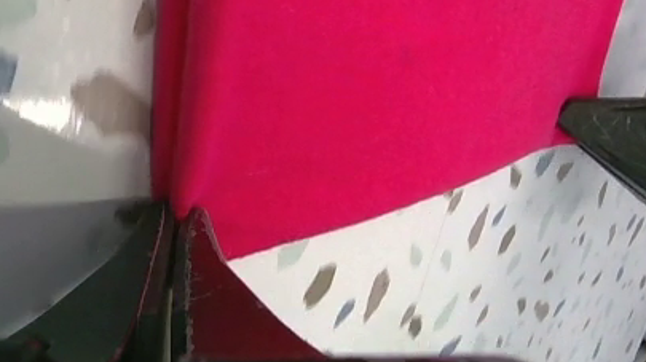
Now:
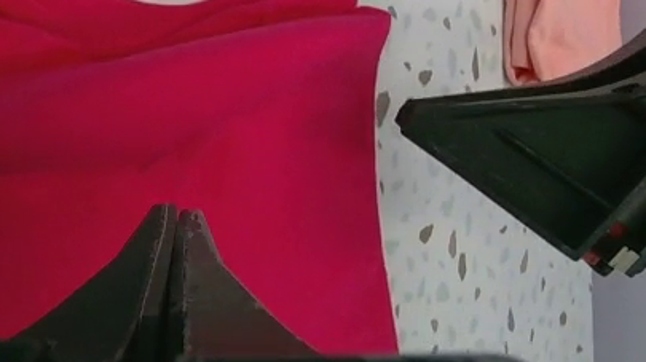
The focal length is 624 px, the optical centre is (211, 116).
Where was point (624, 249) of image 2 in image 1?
out of view
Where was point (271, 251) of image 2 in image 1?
out of view
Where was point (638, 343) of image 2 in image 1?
out of view
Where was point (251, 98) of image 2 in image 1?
out of view
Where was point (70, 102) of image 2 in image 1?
out of view
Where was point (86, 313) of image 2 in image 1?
on the gripper
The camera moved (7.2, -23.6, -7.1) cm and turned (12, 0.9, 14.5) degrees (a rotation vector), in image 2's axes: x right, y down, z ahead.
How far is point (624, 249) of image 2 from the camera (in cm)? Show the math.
In image 1: out of view, so can't triangulate
Depth ≈ 23.2 cm
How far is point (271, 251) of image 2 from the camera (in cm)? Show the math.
In image 1: out of view, so can't triangulate
Depth ≈ 29.9 cm
